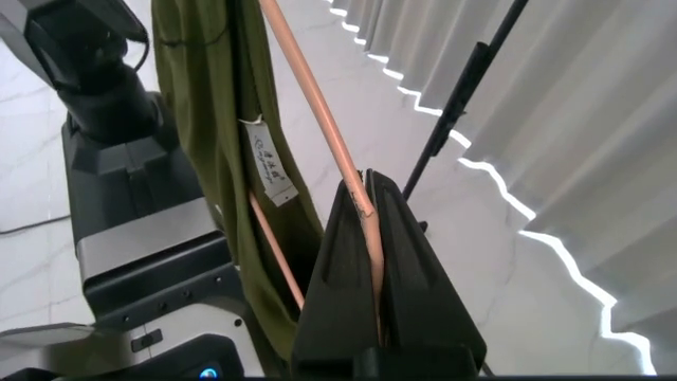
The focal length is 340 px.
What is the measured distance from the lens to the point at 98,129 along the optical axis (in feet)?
1.32

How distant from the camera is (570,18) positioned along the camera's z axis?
1.07m

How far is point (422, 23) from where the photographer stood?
5.195ft

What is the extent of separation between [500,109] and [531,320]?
0.78m

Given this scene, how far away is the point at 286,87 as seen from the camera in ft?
5.46

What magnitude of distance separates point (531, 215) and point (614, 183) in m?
0.33

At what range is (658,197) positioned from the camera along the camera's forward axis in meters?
0.99

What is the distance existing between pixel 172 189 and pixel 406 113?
57.20 inches

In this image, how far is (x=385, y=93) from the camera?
69.77 inches

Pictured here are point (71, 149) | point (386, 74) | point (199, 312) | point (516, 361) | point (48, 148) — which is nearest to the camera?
point (199, 312)

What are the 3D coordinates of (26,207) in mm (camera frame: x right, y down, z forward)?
(-994, 60, 1086)

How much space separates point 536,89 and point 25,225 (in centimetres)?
177.4

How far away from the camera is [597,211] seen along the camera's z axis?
115.6cm

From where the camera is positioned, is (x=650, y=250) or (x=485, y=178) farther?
(x=485, y=178)

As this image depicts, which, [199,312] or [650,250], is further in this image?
[650,250]

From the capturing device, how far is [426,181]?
1.44 m

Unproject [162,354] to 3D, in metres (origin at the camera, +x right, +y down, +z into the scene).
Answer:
(-0.160, 0.152, 0.312)

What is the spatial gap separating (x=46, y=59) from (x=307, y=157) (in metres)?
1.09

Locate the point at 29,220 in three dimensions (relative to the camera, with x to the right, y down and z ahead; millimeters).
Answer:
(-966, 98, 1062)

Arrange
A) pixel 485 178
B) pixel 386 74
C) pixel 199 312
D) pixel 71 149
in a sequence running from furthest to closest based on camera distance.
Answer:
pixel 386 74
pixel 485 178
pixel 71 149
pixel 199 312

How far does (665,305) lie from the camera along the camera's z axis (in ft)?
3.30

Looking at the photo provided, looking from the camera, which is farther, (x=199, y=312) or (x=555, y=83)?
(x=555, y=83)

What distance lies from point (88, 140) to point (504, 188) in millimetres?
1473
